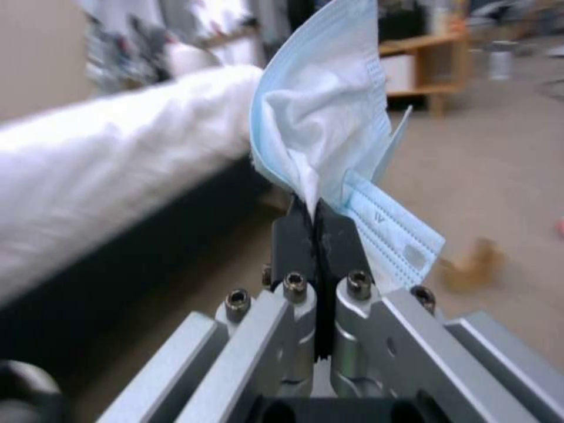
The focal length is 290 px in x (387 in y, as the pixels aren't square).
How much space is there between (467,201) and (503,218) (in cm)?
14.5

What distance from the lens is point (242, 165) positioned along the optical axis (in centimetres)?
106.6

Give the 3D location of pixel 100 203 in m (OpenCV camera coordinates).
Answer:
(-0.459, -0.009, 0.707)

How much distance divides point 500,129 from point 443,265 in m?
1.192

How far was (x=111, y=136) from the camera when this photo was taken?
28.82 inches

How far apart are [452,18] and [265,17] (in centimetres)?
331.2

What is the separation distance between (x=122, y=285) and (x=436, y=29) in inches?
86.40

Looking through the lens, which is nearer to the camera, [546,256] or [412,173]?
[546,256]

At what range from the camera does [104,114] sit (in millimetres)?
752

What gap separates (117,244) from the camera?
78.3 cm

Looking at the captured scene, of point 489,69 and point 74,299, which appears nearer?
point 74,299

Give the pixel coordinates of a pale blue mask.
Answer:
[320,126]

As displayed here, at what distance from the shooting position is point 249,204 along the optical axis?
113.5cm

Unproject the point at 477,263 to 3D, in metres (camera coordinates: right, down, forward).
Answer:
(0.539, 0.115, 0.795)

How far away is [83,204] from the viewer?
26.71 inches

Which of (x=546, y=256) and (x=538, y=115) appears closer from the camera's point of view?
(x=546, y=256)

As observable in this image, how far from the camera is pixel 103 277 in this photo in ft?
2.522

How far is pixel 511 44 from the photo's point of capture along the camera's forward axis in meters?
3.053
